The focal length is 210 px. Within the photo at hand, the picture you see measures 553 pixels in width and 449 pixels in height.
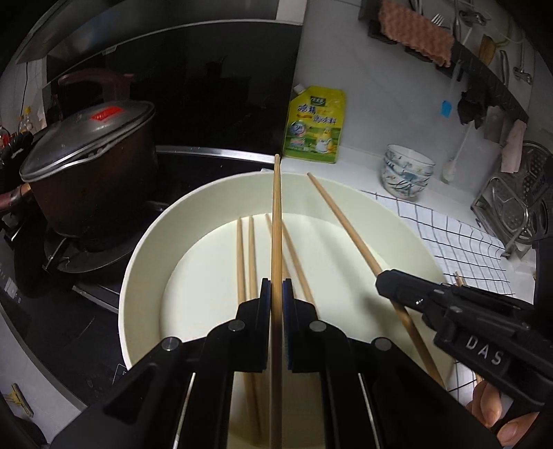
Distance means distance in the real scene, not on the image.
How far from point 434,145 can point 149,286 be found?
65.4 centimetres

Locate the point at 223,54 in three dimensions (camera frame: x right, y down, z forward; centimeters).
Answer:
(-9.9, -33.1, 28.4)

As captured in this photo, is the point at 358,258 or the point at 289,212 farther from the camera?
the point at 289,212

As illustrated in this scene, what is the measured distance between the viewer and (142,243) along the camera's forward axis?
0.15 metres

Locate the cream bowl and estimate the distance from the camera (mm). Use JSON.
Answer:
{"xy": [146, 249], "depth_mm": 151}

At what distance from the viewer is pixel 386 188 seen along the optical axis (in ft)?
1.39

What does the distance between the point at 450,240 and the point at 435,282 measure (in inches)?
10.58

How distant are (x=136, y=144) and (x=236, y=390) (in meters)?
0.24

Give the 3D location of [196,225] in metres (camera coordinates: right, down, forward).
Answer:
(-0.086, -0.006, 0.218)

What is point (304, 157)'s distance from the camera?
0.46 meters

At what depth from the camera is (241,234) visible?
240 millimetres

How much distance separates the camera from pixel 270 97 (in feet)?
1.13

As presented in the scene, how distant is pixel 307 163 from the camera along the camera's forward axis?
45.4cm

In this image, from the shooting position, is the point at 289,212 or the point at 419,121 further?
the point at 419,121

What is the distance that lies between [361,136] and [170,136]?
0.45 meters

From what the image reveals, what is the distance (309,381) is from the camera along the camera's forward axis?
0.14 meters

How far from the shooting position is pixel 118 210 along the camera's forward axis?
177mm

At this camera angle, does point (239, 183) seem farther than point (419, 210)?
No
